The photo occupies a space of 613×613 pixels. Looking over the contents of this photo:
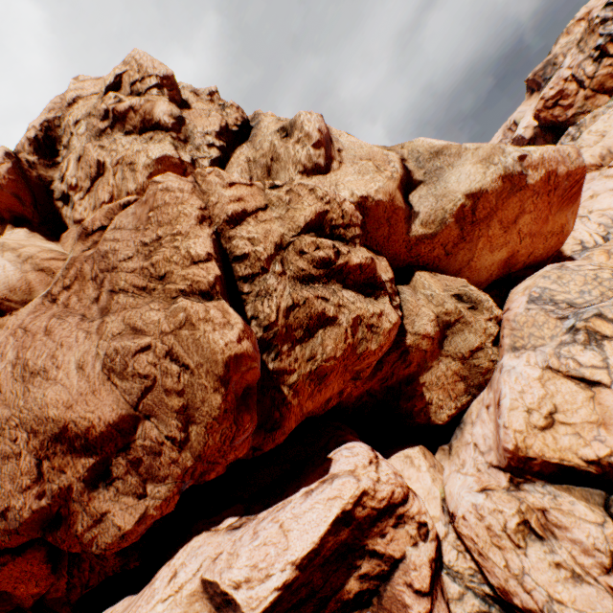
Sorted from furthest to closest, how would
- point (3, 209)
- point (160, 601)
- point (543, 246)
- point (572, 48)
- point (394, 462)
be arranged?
point (572, 48) → point (3, 209) → point (543, 246) → point (394, 462) → point (160, 601)

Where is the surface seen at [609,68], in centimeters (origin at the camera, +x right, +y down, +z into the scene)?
(5891, -4625, 5956)

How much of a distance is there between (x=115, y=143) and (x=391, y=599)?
19.8 metres

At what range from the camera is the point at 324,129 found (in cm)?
1093

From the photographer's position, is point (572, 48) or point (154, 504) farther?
point (572, 48)

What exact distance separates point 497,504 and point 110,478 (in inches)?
399

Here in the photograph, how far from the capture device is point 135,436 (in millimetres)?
7711

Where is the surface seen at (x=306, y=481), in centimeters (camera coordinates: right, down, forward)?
(-1, 524, 918)

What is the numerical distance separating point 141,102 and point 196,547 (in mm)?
16716

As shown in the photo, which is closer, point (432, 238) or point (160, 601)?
point (160, 601)

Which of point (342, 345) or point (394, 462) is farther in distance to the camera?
point (394, 462)

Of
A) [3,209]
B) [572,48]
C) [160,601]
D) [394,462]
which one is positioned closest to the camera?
[160,601]

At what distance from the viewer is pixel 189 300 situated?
7.19 metres

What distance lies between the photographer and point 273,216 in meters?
9.13

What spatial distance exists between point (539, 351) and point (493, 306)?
2447mm

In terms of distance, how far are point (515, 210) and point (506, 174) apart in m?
1.40

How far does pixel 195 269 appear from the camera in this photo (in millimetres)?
7664

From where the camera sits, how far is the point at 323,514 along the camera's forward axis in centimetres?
792

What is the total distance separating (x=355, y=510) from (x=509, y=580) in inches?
158

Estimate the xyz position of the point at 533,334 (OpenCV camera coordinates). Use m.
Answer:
(6.93, 0.86, 9.38)

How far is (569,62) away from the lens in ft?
214

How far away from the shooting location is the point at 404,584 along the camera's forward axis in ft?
28.0

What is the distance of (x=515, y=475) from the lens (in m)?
8.15
